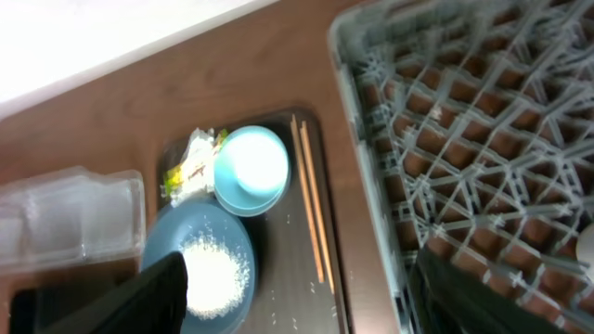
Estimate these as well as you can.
Find: distance between gripper tips and the black tray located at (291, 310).
1: 370 millimetres
2: 557 millimetres
=> 1
In which lateral direction, left or right, does the light-blue bowl located at (244, 203) sit relative to the gripper?
1: right
2: left
=> 2
Would moving the gripper 160 millimetres in its pointing direction leave it still before the light-blue bowl located at (244, 203)?
1: Yes
2: No
=> 1
What's the forward offset of the chopstick located at (293, 122) from the fingertips along the tool axis?
1: 687 millimetres
2: 383 millimetres
=> 2
